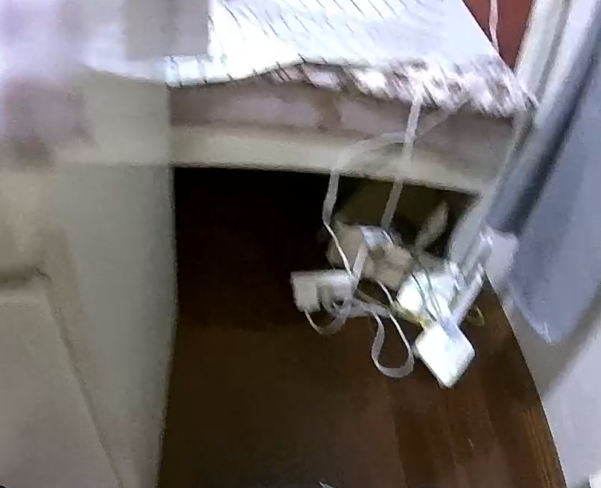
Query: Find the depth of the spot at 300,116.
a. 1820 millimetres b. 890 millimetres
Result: b
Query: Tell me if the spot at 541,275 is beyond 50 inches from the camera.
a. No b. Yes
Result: a
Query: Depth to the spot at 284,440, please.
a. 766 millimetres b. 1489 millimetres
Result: a
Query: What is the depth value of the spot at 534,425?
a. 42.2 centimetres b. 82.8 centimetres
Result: b
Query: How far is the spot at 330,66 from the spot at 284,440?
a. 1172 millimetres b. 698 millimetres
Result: b
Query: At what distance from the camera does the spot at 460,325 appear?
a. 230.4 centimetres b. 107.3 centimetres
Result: b
